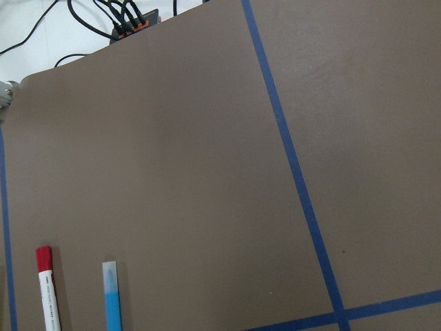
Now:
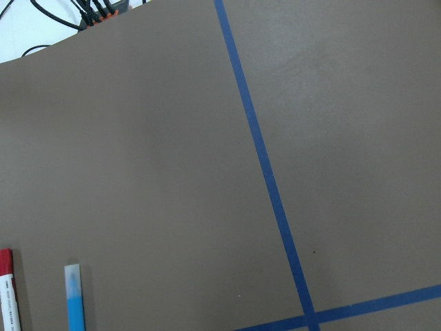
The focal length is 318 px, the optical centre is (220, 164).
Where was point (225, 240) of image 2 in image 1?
[256, 239]
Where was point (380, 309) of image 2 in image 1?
[409, 308]
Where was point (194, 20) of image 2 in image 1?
[225, 30]
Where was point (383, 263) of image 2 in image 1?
[411, 263]
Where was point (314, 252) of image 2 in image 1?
[343, 251]
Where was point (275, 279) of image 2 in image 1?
[305, 277]
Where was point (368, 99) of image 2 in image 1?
[395, 105]
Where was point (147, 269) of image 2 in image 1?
[180, 266]
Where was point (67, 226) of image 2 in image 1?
[104, 225]
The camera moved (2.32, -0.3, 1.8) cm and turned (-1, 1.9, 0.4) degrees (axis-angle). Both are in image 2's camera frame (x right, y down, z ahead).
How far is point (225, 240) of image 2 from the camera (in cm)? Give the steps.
In image 1: (256, 239)
Lens distortion: small
Corrected for the turn = (256, 239) rotated by (1, -1.9, -0.4) degrees = (246, 233)
Shift in x = 246 - 225 = 21 px
Pixels from centre = 246 - 220 = 26 px
Depth = (focal length * move right - pixels from centre * move ahead) / shift = (318 * 2.32 - 26 * 1.8) / 21 = (737.76 - 46.8) / 21 = 690.96 / 21 = 32.9 cm
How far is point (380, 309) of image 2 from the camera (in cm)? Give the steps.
In image 1: (409, 308)
Lens distortion: small
Corrected for the turn = (409, 308) rotated by (1, -1.9, -0.4) degrees = (395, 297)
Shift in x = 395 - 380 = 15 px
Pixels from centre = 395 - 220 = 175 px
Depth = (focal length * move right - pixels from centre * move ahead) / shift = (318 * 2.32 - 175 * 1.8) / 15 = (737.76 - 315) / 15 = 422.76 / 15 = 28.2 cm
